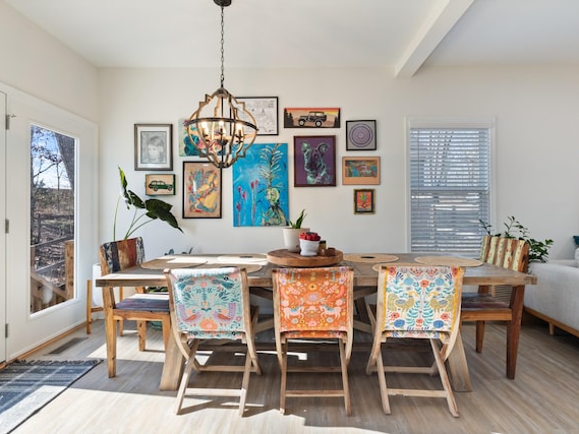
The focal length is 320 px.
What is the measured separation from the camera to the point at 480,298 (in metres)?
2.38

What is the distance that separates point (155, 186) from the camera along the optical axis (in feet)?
11.8

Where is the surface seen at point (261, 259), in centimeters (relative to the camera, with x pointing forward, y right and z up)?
(257, -22, -34)

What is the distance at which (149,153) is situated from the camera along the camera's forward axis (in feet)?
11.8

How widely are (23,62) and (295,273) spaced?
2.88 metres

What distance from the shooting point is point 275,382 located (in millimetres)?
2177

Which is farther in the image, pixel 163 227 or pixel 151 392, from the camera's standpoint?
pixel 163 227

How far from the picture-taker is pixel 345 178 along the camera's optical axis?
355cm

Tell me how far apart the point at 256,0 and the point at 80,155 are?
2.31m

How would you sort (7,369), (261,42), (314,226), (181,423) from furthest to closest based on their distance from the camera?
(314,226) → (261,42) → (7,369) → (181,423)

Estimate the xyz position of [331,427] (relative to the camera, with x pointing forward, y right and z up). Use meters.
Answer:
(1.71, 0.22, -1.11)

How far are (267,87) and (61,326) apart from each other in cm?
314

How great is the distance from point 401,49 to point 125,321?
13.1 feet

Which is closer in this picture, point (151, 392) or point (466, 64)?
point (151, 392)

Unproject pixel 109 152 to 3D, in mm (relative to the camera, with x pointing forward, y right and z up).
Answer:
(3611, -1984, 708)

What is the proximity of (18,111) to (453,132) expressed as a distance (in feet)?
13.4

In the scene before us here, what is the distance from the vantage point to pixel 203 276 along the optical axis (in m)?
1.72

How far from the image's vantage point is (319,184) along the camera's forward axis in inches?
140

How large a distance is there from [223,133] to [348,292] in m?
1.23

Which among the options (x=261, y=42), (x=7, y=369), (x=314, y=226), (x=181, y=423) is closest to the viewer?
(x=181, y=423)

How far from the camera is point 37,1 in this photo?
2.51m

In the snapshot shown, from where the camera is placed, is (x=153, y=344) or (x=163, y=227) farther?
(x=163, y=227)

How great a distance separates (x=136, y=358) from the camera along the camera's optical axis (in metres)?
2.58
